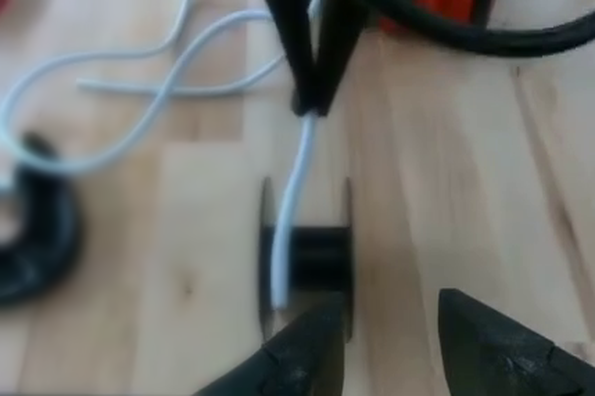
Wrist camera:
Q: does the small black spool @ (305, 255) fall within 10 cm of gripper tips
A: Yes.
